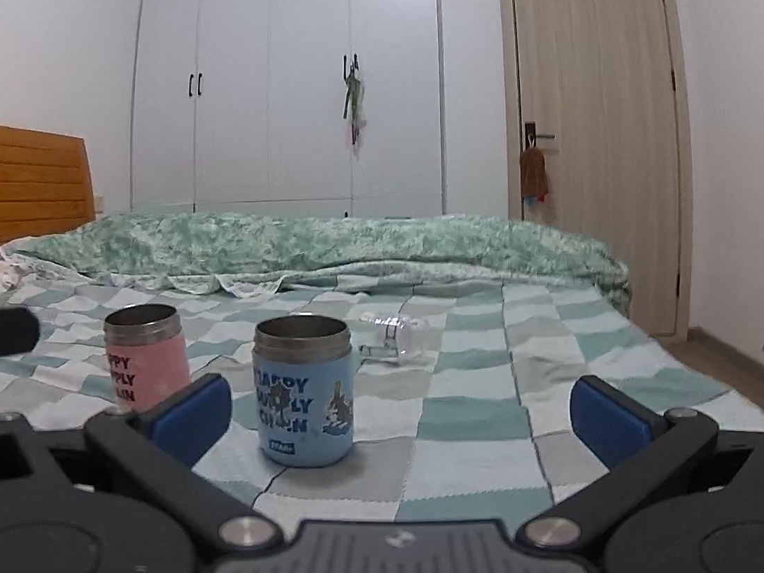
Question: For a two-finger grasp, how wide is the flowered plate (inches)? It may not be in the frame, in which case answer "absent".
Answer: absent

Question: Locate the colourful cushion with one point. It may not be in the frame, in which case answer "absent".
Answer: absent

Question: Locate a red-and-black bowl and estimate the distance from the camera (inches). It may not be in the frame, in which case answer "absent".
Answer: absent

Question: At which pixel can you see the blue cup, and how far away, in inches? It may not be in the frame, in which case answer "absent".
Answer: [303, 390], 14.7 inches

